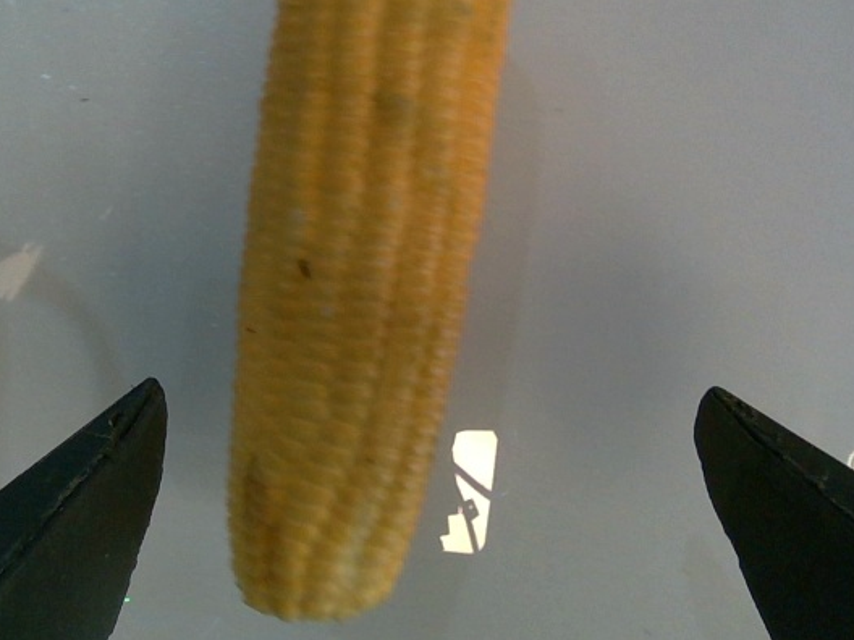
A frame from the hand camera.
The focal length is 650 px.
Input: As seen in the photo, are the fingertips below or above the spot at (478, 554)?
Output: In the photo, the fingertips are above the spot at (478, 554).
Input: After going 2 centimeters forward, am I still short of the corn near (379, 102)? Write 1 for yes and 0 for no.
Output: 1
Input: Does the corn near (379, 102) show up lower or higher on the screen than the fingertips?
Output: In the 2D image, the corn near (379, 102) appears higher than the fingertips.
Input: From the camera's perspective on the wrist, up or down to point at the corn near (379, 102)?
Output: It's up.
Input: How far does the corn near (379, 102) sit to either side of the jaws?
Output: Looks like 0.8 centimeters to the left.
